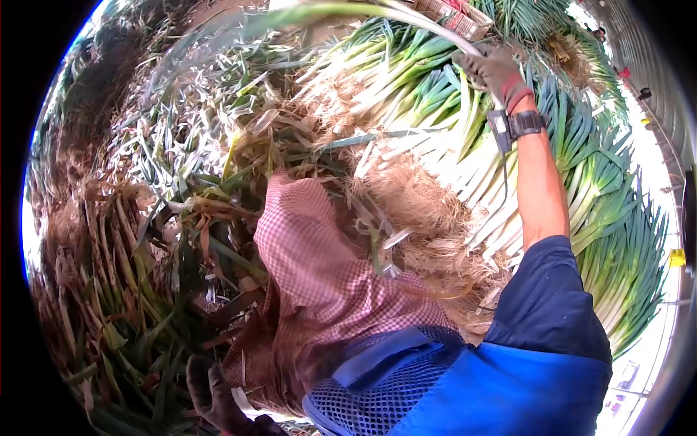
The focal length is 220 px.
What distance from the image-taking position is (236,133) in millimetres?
607

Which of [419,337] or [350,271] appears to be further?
[350,271]

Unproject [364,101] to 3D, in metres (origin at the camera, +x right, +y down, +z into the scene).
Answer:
(0.002, -0.433, 0.724)

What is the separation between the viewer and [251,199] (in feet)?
2.150

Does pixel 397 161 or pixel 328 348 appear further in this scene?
pixel 397 161

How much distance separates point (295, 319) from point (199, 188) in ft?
1.403

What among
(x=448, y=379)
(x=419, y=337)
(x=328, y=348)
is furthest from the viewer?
(x=328, y=348)

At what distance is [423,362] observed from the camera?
0.225 metres

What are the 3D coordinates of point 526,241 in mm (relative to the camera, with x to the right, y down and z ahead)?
(246, 31, 269)

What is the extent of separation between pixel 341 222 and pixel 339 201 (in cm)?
8.0

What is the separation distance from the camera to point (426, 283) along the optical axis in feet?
2.508

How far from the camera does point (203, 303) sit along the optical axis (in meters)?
0.698

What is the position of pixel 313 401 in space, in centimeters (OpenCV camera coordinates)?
(-6.0, 21.8, 19.9)

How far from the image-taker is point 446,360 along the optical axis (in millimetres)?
215

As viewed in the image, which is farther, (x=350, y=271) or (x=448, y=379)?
(x=350, y=271)

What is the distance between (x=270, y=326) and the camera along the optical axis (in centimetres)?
48.3

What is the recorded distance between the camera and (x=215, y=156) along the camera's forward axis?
0.595 metres

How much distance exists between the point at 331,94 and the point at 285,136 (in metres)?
0.234

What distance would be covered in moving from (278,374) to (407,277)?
40.2 cm

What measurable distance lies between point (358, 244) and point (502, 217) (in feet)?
1.674

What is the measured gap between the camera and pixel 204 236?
42.9 cm

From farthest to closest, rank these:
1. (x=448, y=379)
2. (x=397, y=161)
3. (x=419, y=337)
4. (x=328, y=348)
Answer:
(x=397, y=161), (x=328, y=348), (x=419, y=337), (x=448, y=379)

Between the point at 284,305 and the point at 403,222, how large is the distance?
1.351 ft
